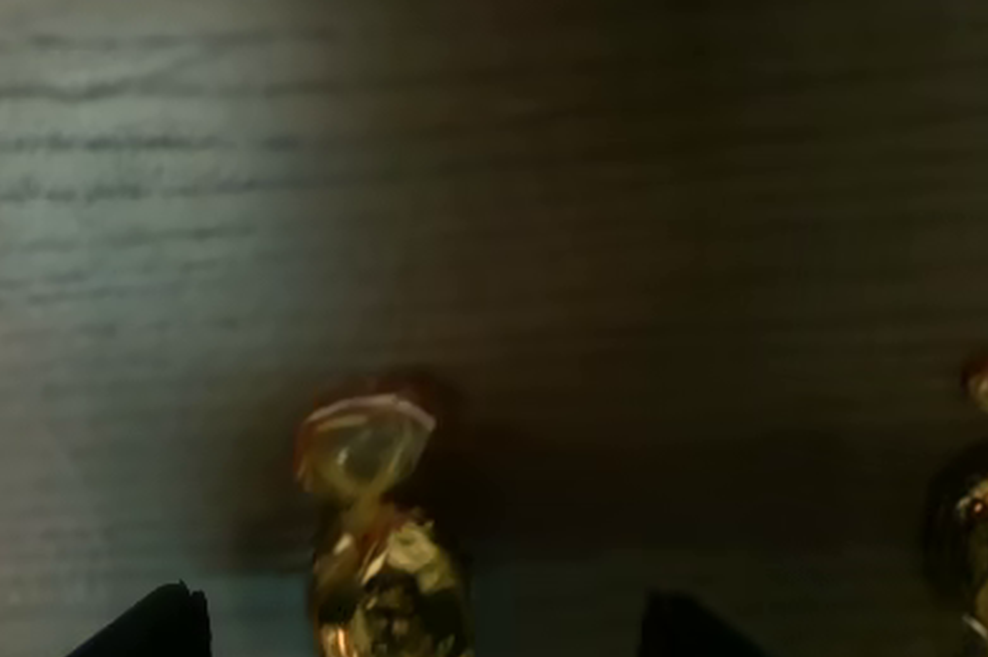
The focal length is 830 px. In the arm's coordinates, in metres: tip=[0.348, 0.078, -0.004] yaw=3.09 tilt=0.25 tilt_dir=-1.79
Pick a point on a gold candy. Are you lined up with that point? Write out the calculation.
Gold candy: pixel (385, 597)
Where the gripper would land: (437, 592)
Error right in the picture ≈ -0.007 m
Error up in the picture ≈ 0.002 m
Picture right, in the arm's axes = (cos(yaw), sin(yaw)) = (cos(3.09), sin(3.09)) = (-0.999, 0.052)
Picture up, in the arm's axes = (-sin(yaw), cos(yaw)) = (-0.052, -0.999)
Move = error right × picture right + error up × picture up = -0.007 × (-0.999, 0.052) + 0.002 × (-0.052, -0.999) = (0.007, -0.002) m
Goal = tip + move = (0.348, 0.078) + (0.007, -0.002) = (0.355, 0.076) m
Distance to move = √(0.007² + (-0.002)²) = 0.007 m
Lined up (within 0.02 m)? 0.007 < 0.02, so yes
